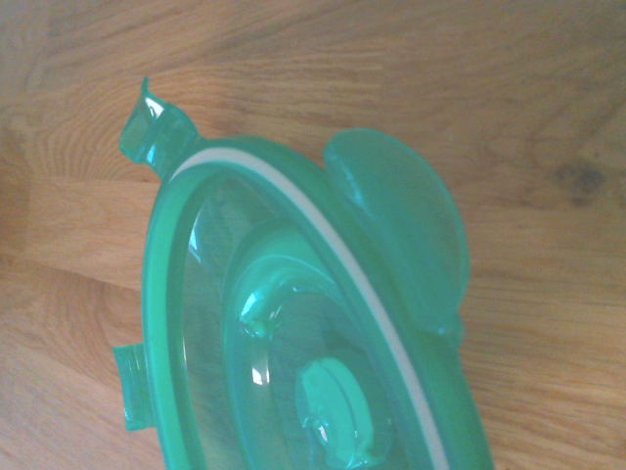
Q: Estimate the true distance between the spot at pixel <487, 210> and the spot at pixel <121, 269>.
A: 0.187 metres
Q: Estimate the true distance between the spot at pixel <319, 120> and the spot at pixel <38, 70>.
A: 0.226 metres
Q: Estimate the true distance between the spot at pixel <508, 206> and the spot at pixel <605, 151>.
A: 0.027 metres
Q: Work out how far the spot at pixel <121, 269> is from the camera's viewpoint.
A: 0.285 metres
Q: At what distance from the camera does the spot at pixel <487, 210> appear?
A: 0.163 metres
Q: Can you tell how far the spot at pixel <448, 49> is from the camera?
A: 0.169 metres
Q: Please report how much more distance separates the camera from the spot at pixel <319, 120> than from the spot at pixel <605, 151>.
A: 0.059 metres
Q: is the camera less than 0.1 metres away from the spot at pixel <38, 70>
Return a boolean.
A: false
